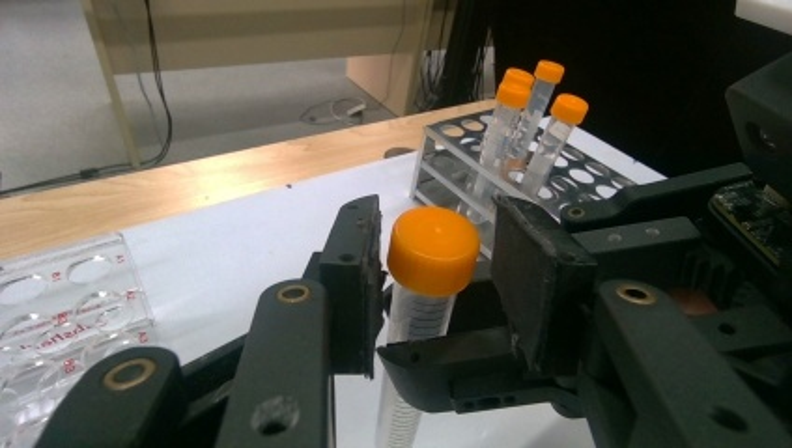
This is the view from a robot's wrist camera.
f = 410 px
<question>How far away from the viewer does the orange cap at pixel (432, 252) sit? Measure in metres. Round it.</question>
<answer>0.09</answer>
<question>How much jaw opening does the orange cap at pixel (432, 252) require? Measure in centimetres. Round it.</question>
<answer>2</answer>
